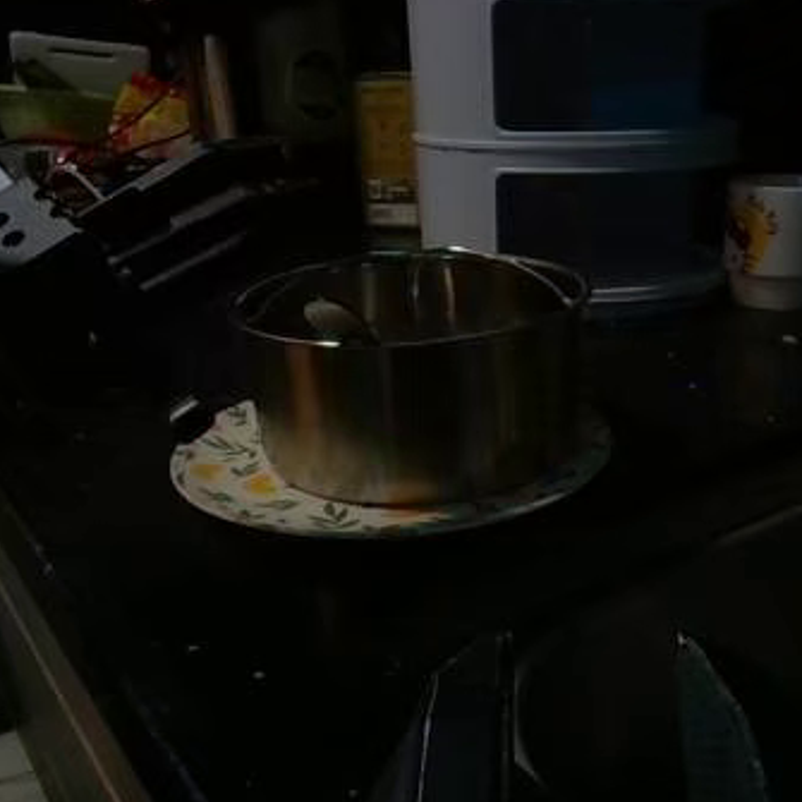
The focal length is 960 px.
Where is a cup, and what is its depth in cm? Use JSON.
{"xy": [788, 219], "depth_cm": 64.2}
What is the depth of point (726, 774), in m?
0.09
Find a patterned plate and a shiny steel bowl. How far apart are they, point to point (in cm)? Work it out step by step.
Patterned plate: pixel (223, 475), depth: about 41.5 cm
Shiny steel bowl: pixel (422, 386), depth: about 36.1 cm
Gap in the image plane: about 9.6 cm
Depth gap = 41.5 - 36.1 = 5.4 cm
Distance = sqrt(gap in the image plane^2 + depth gap^2) = sqrt(9.6^2 + 5.4^2) = 11.0 cm
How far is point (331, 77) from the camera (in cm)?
93.7
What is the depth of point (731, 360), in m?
0.57
